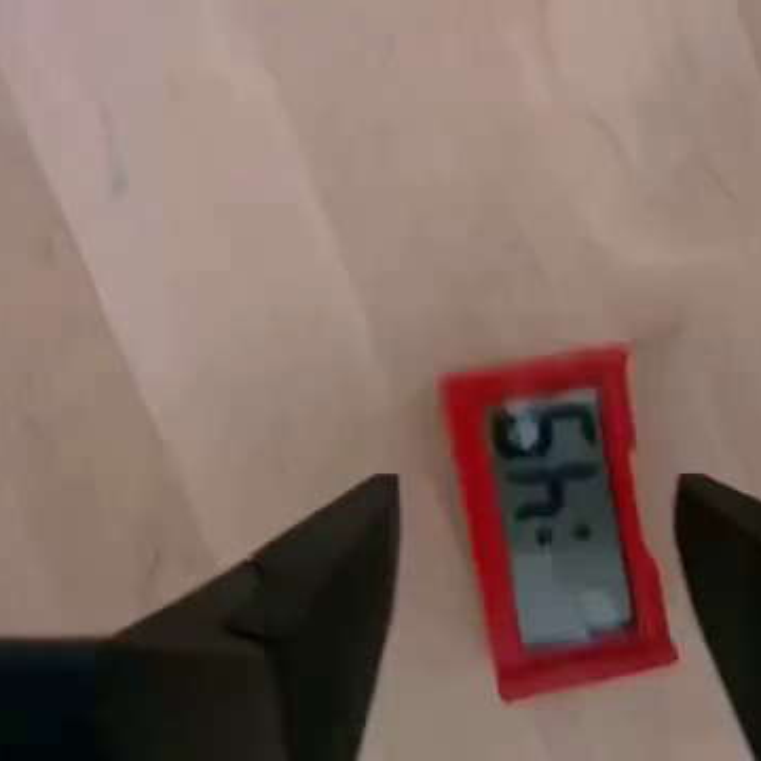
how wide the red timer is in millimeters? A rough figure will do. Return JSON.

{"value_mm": 34}

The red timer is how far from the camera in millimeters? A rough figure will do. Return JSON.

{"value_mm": 135}

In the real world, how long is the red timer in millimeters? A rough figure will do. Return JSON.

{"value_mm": 65}

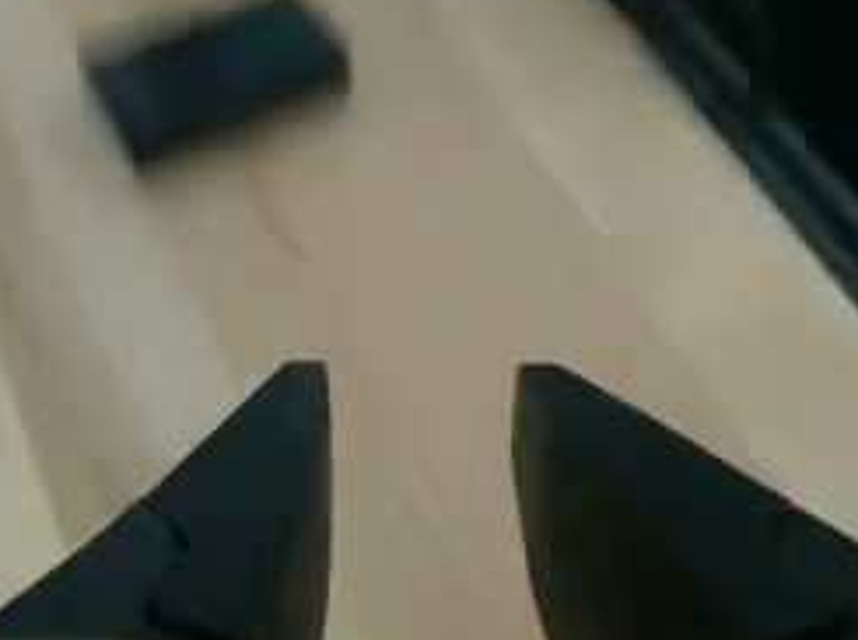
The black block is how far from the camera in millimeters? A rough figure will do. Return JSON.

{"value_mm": 284}

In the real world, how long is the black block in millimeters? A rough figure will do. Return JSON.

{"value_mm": 62}

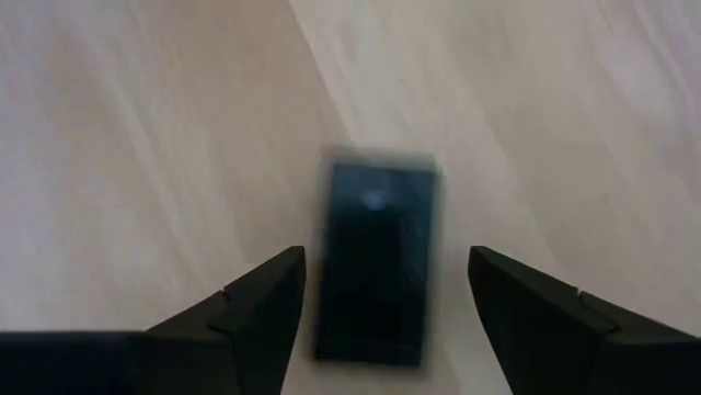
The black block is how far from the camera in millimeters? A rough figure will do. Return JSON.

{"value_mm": 117}

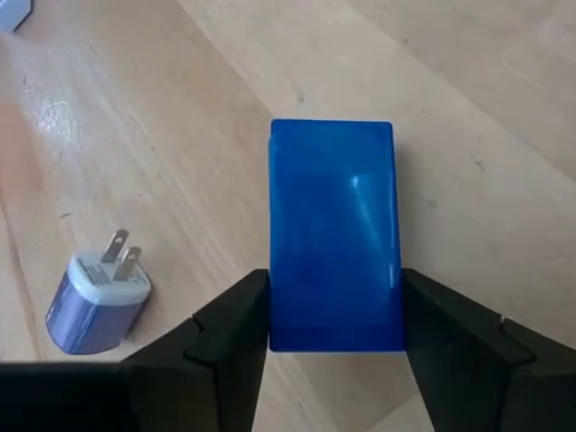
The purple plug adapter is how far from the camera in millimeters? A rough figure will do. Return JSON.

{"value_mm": 158}

